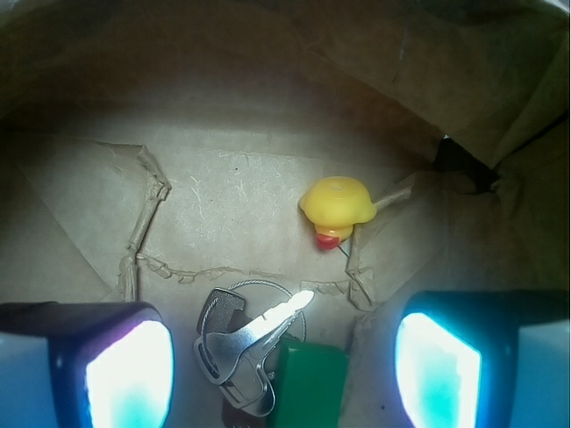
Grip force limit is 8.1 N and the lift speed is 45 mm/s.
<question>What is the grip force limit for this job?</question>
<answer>8.1 N</answer>
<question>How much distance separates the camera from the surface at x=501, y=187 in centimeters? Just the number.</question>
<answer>11</answer>
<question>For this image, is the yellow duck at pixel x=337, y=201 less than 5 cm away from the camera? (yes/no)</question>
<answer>No</answer>
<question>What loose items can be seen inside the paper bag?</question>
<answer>Keys on a ring, a rubber duck, a green block</answer>
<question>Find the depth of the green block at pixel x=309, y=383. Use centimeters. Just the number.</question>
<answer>13</answer>
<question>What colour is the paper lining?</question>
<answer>Brown</answer>
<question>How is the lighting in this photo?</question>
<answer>Dim, with bright glare at the gripper</answer>
